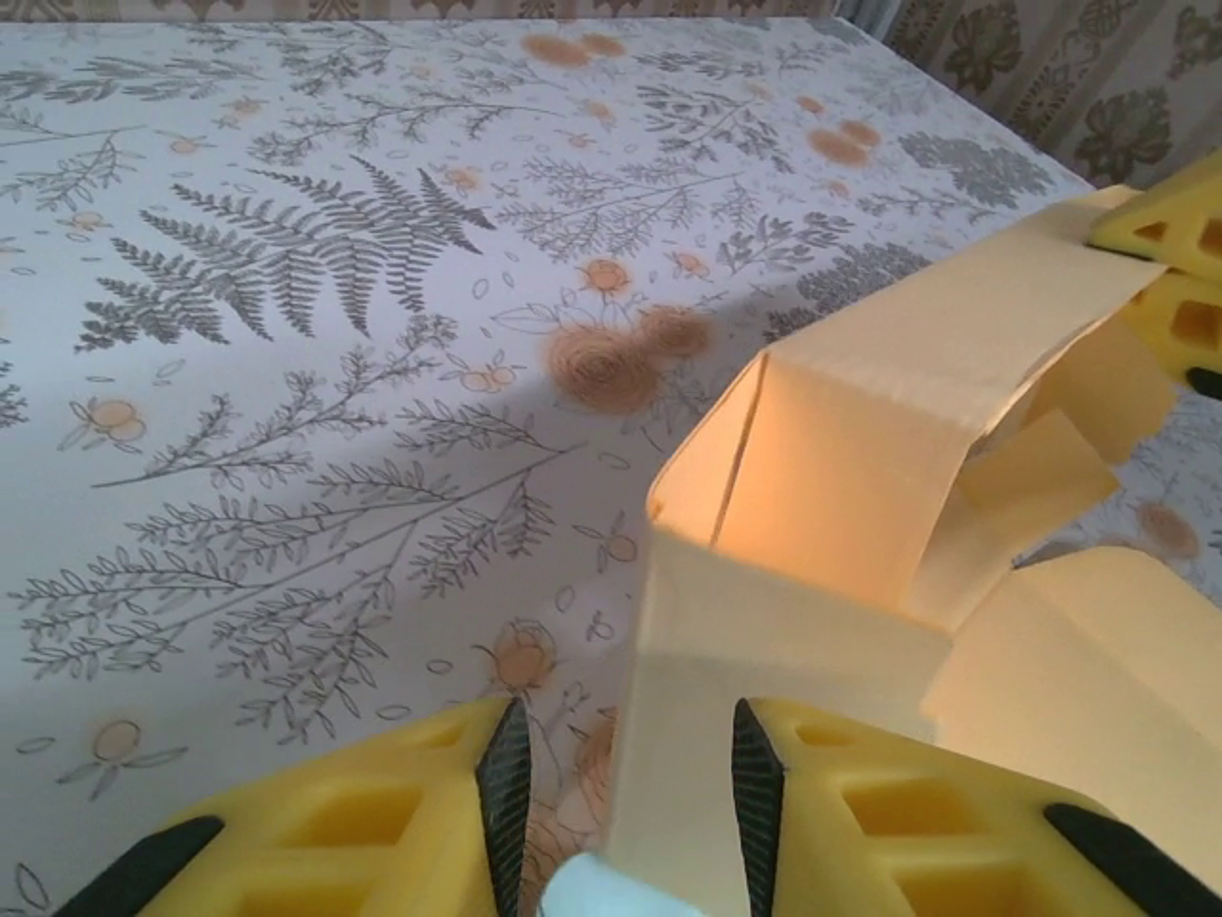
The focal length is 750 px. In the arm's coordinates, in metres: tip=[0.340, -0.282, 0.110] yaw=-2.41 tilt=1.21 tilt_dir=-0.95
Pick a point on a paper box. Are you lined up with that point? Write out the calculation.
Paper box: pixel (839, 459)
Going straight down, the gripper lands at: (516, 901)
Gap right in the picture ≈ 0.033 m
Gap up in the picture ≈ 0.044 m
Picture right, in the arm's axes = (cos(yaw), sin(yaw)) = (cos(-2.41), sin(-2.41)) = (-0.744, -0.668)
Picture up, in the arm's axes = (-sin(yaw), cos(yaw)) = (0.668, -0.744)
Move = gap right · picture right + gap up · picture up = 0.033 · (-0.744, -0.668) + 0.044 · (0.668, -0.744) = (0.005, -0.055) m
Target = tip + move = (0.340, -0.282) + (0.005, -0.055) = (0.345, -0.337) m
Length of the move = √(0.005² + (-0.055)²) = 0.055 m
Lined up (within 0.02 m)? 0.055 ≥ 0.02, so no
